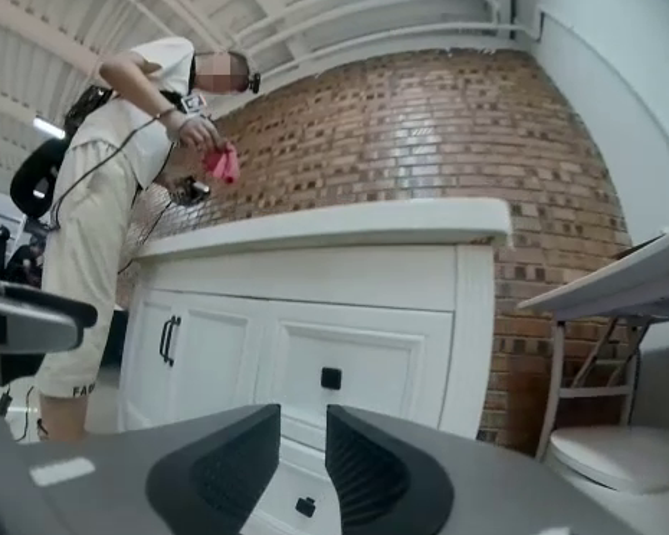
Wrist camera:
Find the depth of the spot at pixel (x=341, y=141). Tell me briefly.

The camera is 102.0 cm from the spot at pixel (x=341, y=141).

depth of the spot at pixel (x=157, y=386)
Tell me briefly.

Looks like 41.1 cm.

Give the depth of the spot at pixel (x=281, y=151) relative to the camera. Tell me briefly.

It's roughly 117.0 cm from the lens.

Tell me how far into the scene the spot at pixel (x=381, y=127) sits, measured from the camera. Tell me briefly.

Estimated at 95.8 cm.

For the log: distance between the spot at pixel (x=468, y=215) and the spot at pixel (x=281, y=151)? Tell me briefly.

Approximately 118.5 cm.

